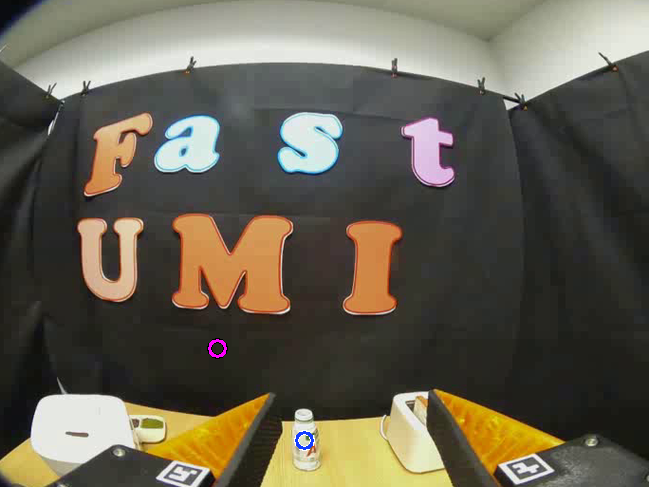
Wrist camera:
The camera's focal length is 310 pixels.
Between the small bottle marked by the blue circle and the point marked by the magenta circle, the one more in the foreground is the small bottle marked by the blue circle.
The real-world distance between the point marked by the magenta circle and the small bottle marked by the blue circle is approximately 0.428m.
